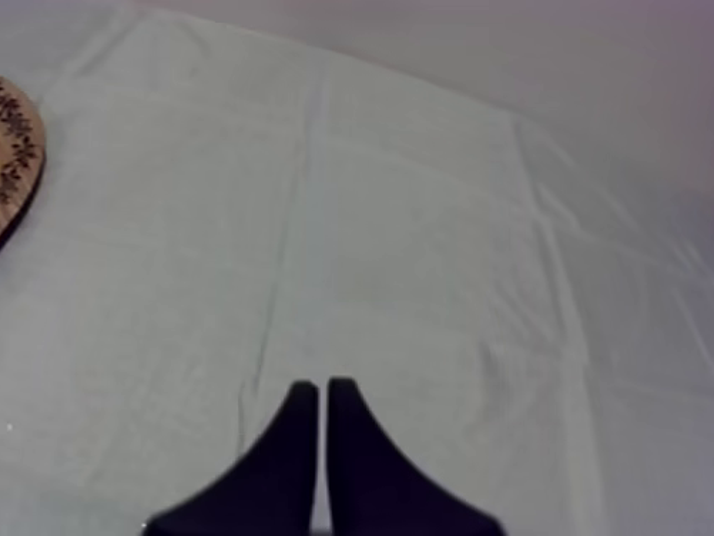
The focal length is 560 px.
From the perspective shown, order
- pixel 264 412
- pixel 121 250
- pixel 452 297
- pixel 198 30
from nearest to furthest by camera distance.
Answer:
pixel 264 412 → pixel 121 250 → pixel 452 297 → pixel 198 30

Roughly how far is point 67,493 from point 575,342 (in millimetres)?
343

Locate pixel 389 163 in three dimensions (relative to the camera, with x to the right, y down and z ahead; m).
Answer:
(0.029, -0.091, 0.477)

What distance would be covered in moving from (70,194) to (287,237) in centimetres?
16.0

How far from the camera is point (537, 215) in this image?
488 mm

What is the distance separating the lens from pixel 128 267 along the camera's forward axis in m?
0.325

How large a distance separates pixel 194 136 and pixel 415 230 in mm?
195

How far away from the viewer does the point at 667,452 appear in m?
0.330

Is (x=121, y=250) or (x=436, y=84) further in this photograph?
(x=436, y=84)

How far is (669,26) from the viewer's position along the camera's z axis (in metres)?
0.525

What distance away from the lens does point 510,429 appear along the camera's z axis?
12.43 inches

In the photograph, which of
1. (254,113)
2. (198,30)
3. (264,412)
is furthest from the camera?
(198,30)

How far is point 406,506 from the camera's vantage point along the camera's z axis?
62 mm

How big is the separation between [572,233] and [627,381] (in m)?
0.163

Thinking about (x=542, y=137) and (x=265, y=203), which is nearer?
(x=265, y=203)

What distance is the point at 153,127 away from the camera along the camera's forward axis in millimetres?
427

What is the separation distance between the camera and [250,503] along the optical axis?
6.0cm

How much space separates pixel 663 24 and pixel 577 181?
22.4cm

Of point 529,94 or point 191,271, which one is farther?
point 529,94

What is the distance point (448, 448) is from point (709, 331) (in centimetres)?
32.8

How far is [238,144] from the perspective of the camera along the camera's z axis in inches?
17.28

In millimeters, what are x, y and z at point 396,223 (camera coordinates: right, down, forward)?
(30, -34, 423)

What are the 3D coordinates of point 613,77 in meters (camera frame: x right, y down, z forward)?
(0.303, -0.224, 0.577)
